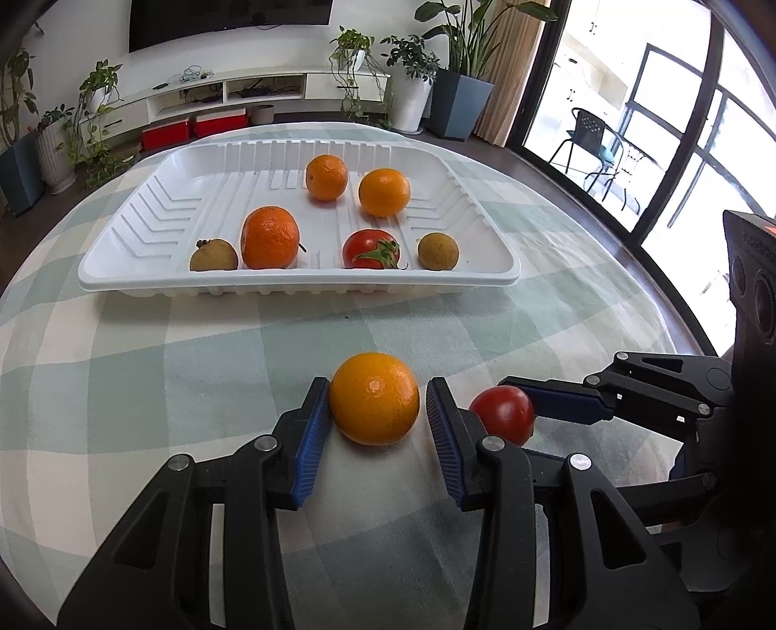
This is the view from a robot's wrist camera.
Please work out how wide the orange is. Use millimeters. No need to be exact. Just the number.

34

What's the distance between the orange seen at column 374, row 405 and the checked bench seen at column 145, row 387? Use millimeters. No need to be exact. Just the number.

112

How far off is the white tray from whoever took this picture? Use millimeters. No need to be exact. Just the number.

134

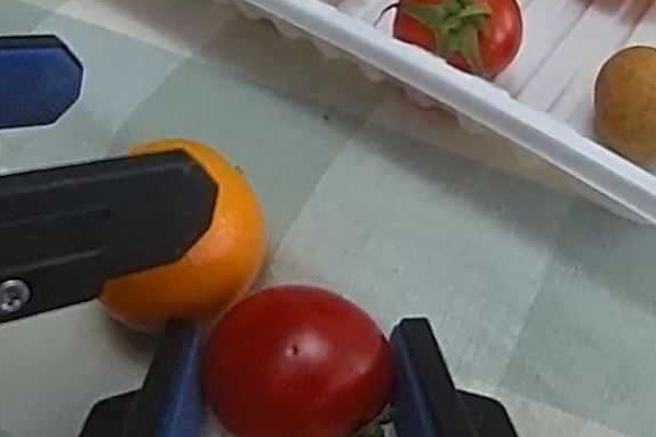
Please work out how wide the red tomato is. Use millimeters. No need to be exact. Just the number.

30

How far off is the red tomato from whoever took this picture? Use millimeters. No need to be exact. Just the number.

104

